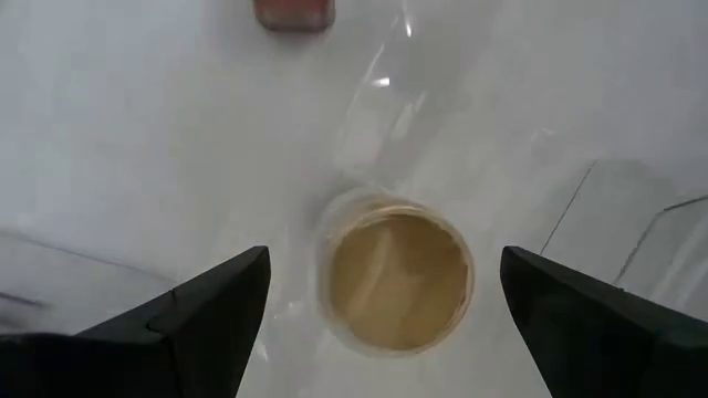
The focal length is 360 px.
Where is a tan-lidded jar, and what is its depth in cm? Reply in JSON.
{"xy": [396, 266], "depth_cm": 12.9}
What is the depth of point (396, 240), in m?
0.128
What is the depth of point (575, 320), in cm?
7.5
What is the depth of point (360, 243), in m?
0.125
